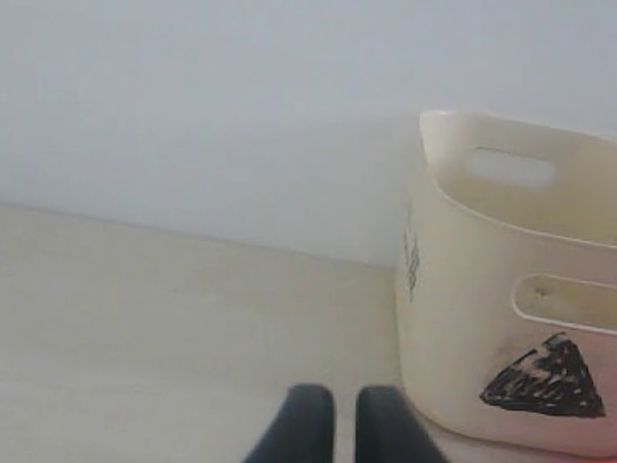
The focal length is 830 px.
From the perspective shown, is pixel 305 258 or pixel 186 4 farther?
pixel 305 258

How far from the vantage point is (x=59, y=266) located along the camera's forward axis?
0.603 metres

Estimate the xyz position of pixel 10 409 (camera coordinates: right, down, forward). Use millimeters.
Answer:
(-156, 94, 448)

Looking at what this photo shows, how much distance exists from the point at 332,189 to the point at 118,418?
27.9 cm

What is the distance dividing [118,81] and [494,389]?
36.4cm

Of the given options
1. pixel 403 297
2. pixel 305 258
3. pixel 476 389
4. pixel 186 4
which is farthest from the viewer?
pixel 305 258

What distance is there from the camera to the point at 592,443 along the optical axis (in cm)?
48.1

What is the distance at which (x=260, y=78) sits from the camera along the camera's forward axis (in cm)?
62.9

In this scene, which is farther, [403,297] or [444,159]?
[444,159]

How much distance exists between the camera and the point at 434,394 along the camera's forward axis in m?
0.484

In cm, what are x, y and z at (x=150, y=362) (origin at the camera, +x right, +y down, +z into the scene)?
(-9.5, 8.0, 50.7)

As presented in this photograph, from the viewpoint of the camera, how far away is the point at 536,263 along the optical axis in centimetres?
41.9

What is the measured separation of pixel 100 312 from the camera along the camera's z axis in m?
0.552

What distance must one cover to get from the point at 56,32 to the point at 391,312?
1.050 feet

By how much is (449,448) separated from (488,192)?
0.254 metres

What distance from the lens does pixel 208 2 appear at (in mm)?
608

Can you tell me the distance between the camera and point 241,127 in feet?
2.123

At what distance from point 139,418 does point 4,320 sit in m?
0.128

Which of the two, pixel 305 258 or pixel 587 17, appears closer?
pixel 587 17

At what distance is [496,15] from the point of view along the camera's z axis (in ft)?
1.963

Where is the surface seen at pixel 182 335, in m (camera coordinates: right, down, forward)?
(-0.081, 0.068, 0.540)

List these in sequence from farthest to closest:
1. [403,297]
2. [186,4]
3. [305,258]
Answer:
[305,258] → [186,4] → [403,297]

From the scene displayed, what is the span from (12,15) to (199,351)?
0.951ft
